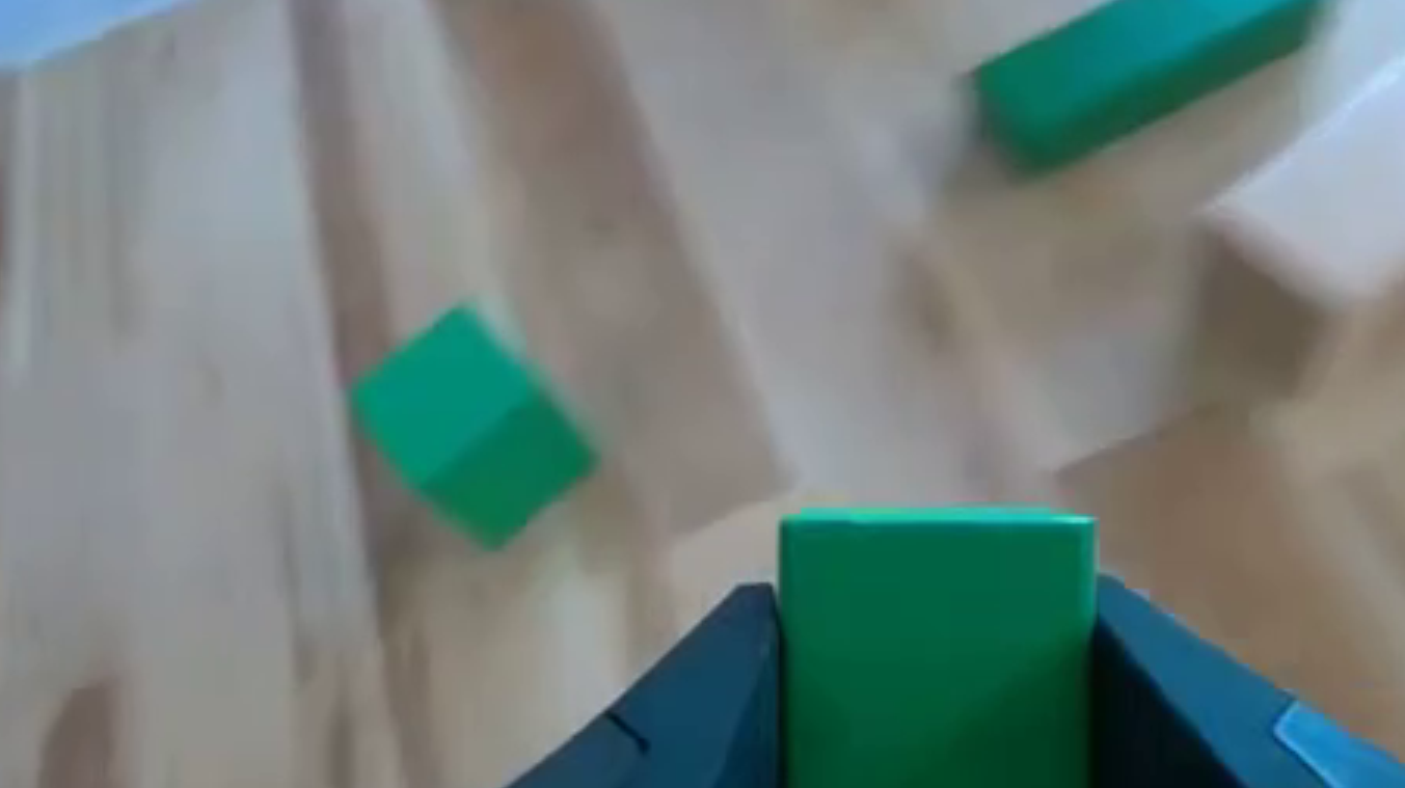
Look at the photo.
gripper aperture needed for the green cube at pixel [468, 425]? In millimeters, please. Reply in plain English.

Edge to edge, the green cube at pixel [468, 425] spans 41 millimeters.

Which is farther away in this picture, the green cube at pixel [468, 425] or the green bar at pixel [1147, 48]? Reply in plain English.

Of the two, the green cube at pixel [468, 425] and the green bar at pixel [1147, 48], the farther is the green bar.

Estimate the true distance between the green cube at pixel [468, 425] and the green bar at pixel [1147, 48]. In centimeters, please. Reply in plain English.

Straight-line distance, the green cube at pixel [468, 425] to the green bar at pixel [1147, 48]: 15.9 centimeters.

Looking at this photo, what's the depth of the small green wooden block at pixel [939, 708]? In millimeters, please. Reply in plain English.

Looking through the camera, the small green wooden block at pixel [939, 708] is about 91 millimeters away.

